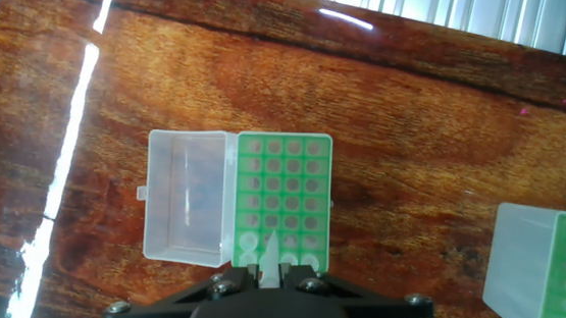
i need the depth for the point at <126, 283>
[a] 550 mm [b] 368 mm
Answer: a
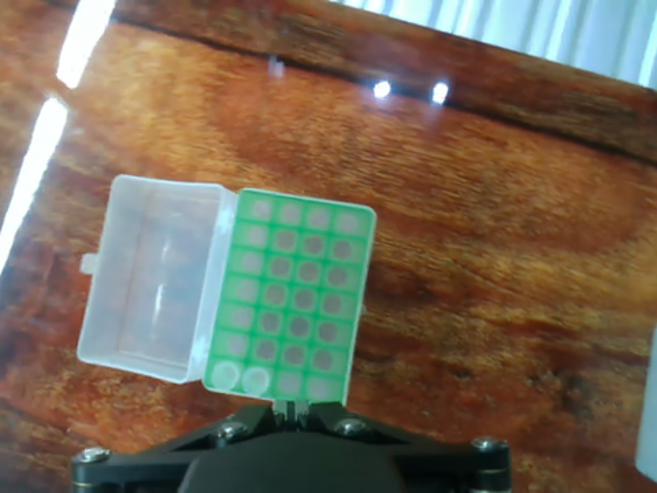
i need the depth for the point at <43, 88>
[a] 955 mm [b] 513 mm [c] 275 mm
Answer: b
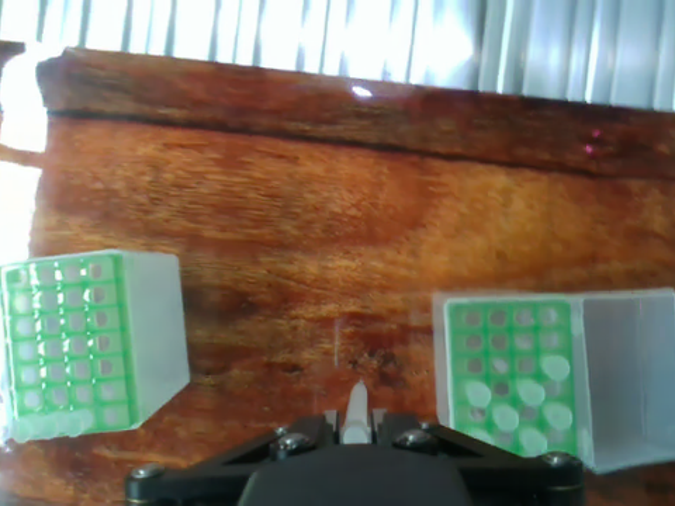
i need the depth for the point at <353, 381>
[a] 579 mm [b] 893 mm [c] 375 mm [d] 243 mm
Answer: a
